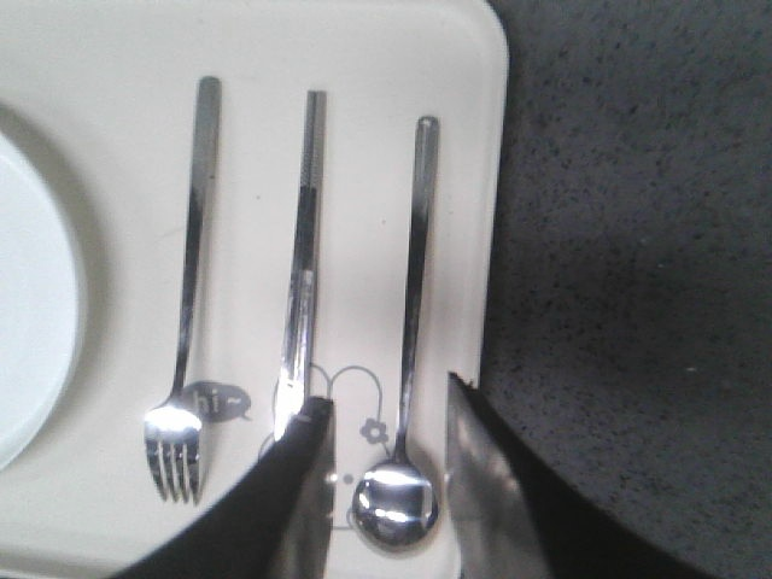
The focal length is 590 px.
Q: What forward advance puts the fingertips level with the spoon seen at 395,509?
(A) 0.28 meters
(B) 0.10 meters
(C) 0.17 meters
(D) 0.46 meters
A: (B) 0.10 meters
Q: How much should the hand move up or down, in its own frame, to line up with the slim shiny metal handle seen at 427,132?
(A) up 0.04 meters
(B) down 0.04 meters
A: (A) up 0.04 meters
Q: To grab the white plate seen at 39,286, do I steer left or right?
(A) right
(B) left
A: (B) left
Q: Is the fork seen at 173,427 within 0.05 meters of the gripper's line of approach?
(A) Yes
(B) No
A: (B) No
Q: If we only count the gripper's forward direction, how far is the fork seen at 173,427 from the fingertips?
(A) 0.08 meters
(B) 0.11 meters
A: (B) 0.11 meters
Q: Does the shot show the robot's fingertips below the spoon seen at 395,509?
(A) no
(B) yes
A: (A) no
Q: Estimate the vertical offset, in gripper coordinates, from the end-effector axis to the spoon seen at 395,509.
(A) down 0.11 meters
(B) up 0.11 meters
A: (A) down 0.11 meters
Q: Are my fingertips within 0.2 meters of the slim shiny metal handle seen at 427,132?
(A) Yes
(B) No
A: (A) Yes
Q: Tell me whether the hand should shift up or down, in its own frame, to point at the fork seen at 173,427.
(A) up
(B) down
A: (B) down
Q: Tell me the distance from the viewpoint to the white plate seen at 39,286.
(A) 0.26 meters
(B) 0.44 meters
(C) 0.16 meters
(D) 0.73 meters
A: (A) 0.26 meters
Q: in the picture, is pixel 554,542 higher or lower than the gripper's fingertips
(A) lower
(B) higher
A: (A) lower
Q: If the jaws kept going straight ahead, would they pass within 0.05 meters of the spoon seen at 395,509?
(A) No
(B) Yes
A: (A) No
